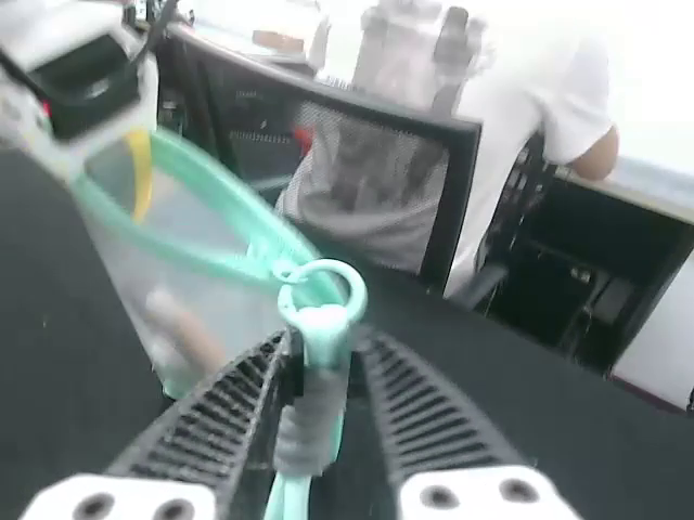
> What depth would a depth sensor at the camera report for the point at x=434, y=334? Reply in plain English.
Its depth is about 17.0 inches.
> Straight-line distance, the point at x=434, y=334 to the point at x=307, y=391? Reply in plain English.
Close to 12.4 inches.
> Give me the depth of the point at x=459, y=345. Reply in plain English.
Estimated at 16.7 inches.
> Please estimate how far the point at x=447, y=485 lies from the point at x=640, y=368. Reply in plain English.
The distance is about 70.3 inches.
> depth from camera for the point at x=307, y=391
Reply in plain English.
The point at x=307, y=391 sits about 5.2 inches away.
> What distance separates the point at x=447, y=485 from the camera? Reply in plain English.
Around 2.9 inches.
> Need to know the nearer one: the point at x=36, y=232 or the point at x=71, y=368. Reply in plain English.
It's the point at x=71, y=368.
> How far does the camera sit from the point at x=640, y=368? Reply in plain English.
Depth: 61.5 inches.
